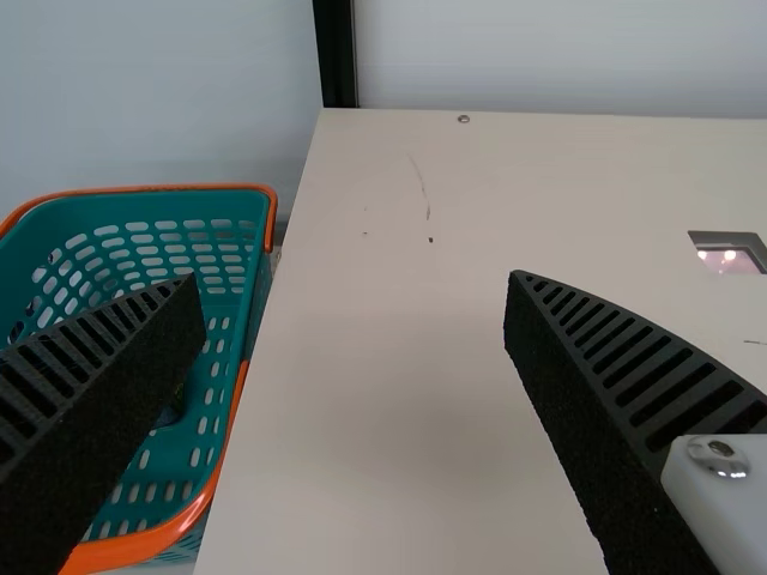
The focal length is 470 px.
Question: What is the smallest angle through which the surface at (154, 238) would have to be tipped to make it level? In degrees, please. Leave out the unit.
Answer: 82

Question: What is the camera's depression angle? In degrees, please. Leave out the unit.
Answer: 50

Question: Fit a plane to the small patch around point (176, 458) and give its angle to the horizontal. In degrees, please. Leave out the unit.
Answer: 2

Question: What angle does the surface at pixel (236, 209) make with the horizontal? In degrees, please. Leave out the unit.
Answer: 81

